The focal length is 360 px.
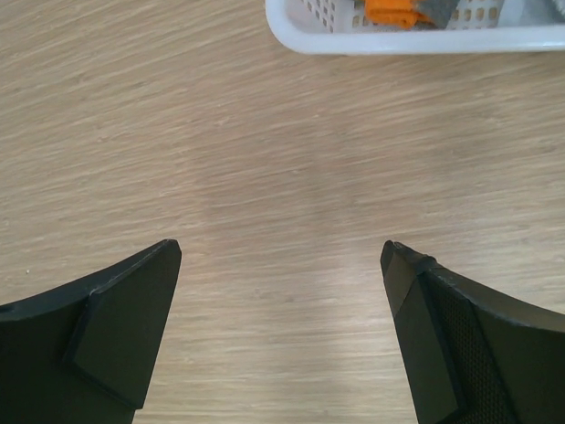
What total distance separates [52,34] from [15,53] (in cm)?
6.7

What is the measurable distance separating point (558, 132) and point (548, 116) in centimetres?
1.5

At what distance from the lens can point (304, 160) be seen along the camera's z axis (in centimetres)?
35.0

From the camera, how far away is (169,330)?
1.303 ft

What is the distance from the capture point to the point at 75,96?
439mm

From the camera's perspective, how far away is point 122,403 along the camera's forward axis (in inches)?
4.01

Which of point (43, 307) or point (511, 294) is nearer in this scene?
point (43, 307)

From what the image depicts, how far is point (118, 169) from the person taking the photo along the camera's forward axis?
1.372 feet

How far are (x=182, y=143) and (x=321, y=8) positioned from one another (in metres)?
0.197

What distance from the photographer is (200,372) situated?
15.17 inches

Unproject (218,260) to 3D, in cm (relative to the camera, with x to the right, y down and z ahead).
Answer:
(-6.7, 5.1, 37.8)

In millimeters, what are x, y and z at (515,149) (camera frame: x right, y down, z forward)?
(195, -52, 294)

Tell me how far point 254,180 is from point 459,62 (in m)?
0.216

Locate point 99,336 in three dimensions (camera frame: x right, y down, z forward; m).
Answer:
(-0.046, 0.031, 0.089)

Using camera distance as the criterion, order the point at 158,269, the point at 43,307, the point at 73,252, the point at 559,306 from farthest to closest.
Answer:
1. the point at 73,252
2. the point at 559,306
3. the point at 158,269
4. the point at 43,307

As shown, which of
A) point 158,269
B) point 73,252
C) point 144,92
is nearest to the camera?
point 158,269

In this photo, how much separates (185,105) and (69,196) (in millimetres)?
192

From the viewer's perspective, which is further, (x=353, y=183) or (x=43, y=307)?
(x=353, y=183)

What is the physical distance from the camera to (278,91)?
35.8cm

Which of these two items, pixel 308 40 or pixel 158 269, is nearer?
pixel 158 269

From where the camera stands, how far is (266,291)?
0.362 metres

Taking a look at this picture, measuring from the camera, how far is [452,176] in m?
0.309

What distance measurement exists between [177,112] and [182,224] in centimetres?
12.3
